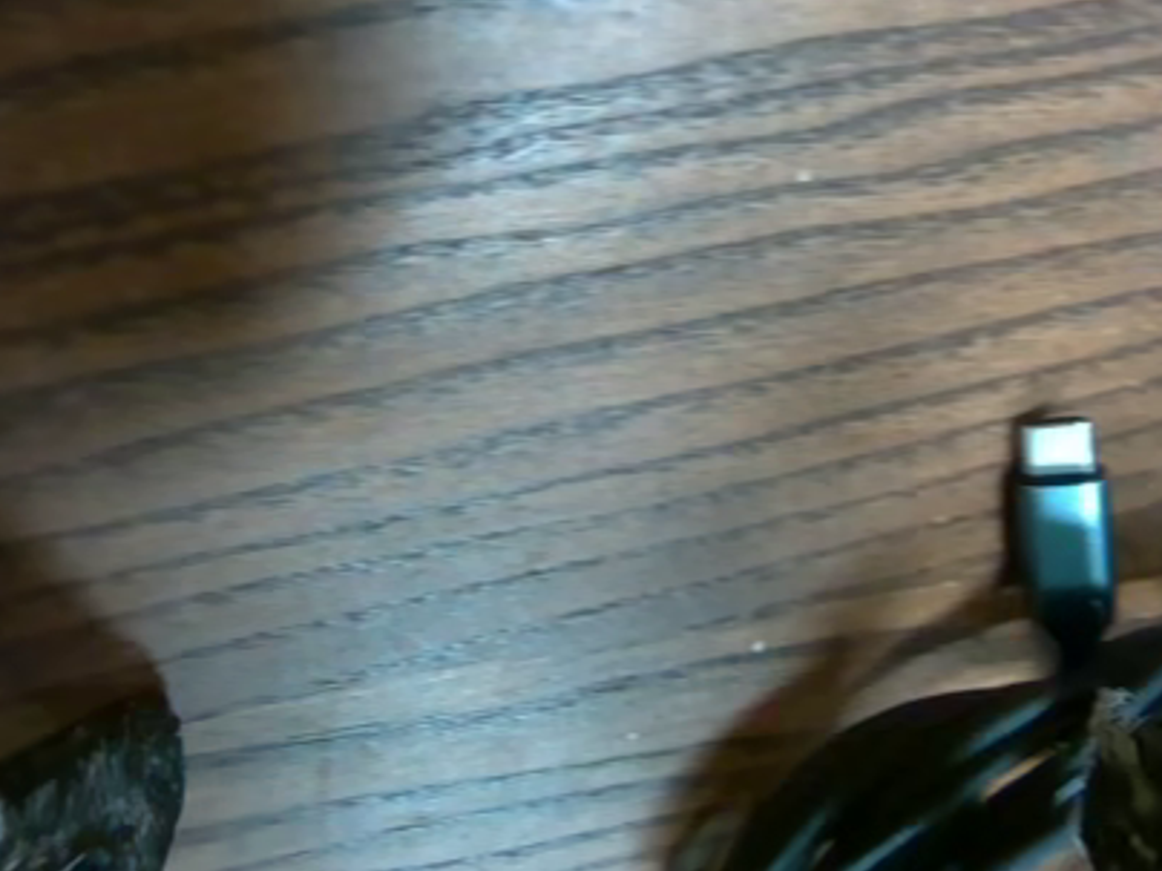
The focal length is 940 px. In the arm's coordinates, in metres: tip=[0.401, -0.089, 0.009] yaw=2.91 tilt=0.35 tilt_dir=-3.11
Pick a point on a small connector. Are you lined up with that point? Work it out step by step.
Small connector: pixel (1059, 521)
Where the gripper would land: (587, 658)
Error right in the picture ≈ 0.062 m
Error up in the picture ≈ 0.011 m
Picture right, in the arm's axes = (cos(yaw), sin(yaw)) = (cos(2.91), sin(2.91)) = (-0.973, 0.230)
Picture up, in the arm's axes = (-sin(yaw), cos(yaw)) = (-0.230, -0.973)
Move = error right × picture right + error up × picture up = 0.062 × (-0.973, 0.230) + 0.011 × (-0.230, -0.973) = (-0.063, 0.004) m
Goal = tip + move = (0.401, -0.089) + (-0.063, 0.004) = (0.338, -0.085) m
Length of the move = √((-0.063)² + 0.004²) = 0.063 m
Lined up (within 0.02 m)? 0.063 ≥ 0.02, so no
